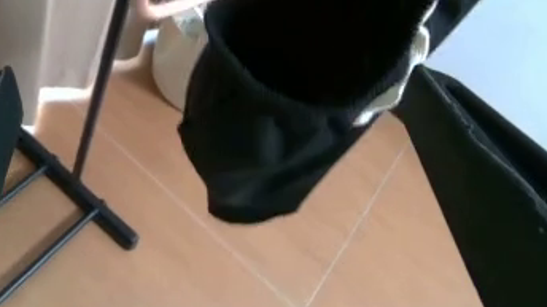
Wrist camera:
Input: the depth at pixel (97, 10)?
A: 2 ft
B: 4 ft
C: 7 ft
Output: B
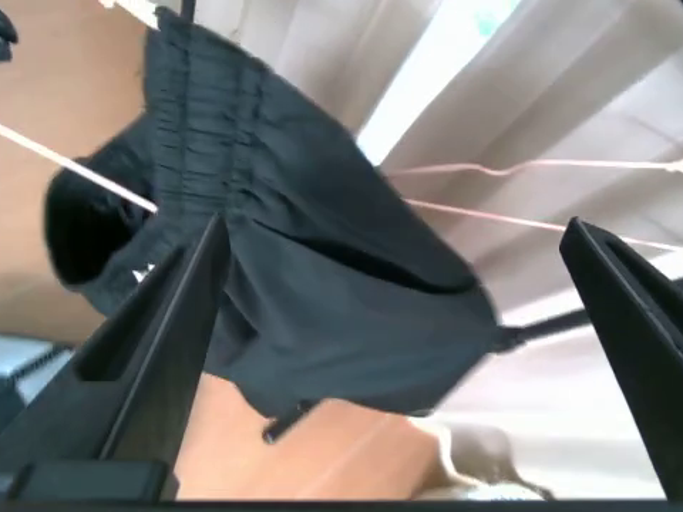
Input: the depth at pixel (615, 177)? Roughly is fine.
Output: 2 ft.
